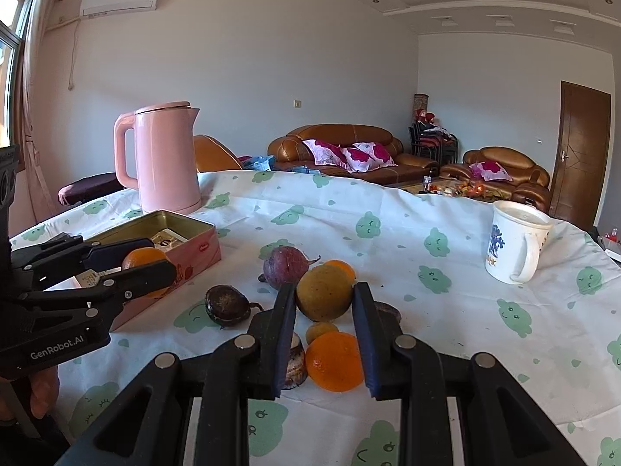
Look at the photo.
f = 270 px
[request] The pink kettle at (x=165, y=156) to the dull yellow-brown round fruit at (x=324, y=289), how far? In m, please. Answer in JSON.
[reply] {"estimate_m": 0.477}
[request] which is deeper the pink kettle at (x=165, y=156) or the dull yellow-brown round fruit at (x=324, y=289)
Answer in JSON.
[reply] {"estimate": "pink kettle"}
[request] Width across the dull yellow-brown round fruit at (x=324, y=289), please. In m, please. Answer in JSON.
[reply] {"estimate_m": 0.024}
